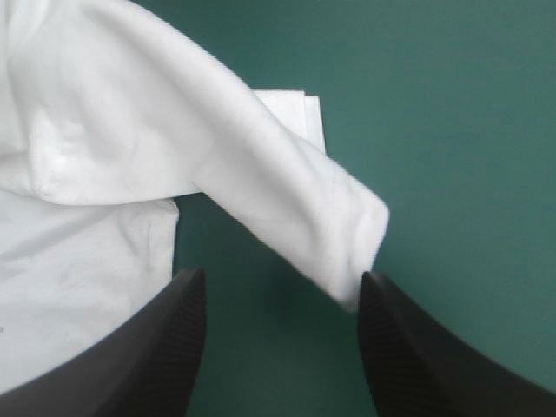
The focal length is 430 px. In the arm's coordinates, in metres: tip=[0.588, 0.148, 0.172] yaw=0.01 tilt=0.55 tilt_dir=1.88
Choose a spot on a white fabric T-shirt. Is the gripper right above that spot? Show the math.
White fabric T-shirt: pixel (175, 129)
Spot straight below the gripper: (309, 284)
Gap right in the image ≈ -0.056 m
Gap up in the image ≈ 0.066 m
Image right, in the arm's axes = (cos(yaw), sin(yaw)) = (cos(0.01), sin(0.01)) = (1.000, 0.010)
Image up, in the arm's axes = (-sin(yaw), cos(yaw)) = (-0.010, 1.000)
Move = gap right × image right + gap up × image up = -0.056 × (1.000, 0.010) + 0.066 × (-0.010, 1.000) = (-0.057, 0.065) m
Goal = tip + move = (0.588, 0.148) + (-0.057, 0.065) = (0.531, 0.213) m
Distance to move = √((-0.057)² + 0.065²) = 0.086 m
Lined up (within 0.02 m)? 0.086 ≥ 0.02, so no
